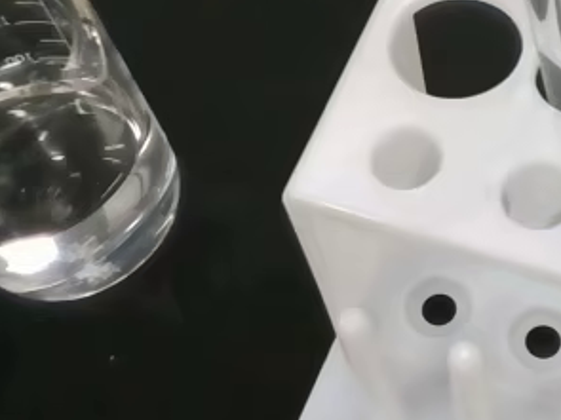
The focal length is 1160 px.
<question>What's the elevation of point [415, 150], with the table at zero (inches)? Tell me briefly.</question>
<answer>Relative to the table, the height of point [415, 150] is 3.2 in.</answer>
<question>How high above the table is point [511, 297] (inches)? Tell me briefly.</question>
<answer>Relative to the table, the height of point [511, 297] is 0.0 in.</answer>
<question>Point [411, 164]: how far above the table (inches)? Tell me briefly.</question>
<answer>Relative to the table, the height of point [411, 164] is 3.1 in.</answer>
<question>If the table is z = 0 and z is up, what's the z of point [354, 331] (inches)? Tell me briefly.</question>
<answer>Relative to the table, the height of point [354, 331] is 2.7 in.</answer>
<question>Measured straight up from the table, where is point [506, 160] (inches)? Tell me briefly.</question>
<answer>Measured up from the table, point [506, 160] is at 3.4 in.</answer>
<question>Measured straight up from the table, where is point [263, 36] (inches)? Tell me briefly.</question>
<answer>Point [263, 36] is 0.0 in above the table.</answer>
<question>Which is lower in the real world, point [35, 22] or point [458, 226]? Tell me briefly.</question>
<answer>Of point [35, 22] and point [458, 226], point [35, 22] is lower.</answer>
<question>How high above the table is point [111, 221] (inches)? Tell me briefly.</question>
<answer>Relative to the table, the height of point [111, 221] is 1.1 in.</answer>
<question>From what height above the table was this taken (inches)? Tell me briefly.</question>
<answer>The camera is 12.1 in above the table.</answer>
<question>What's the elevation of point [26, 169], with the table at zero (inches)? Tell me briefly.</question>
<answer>Point [26, 169] is 1.7 in above the table.</answer>
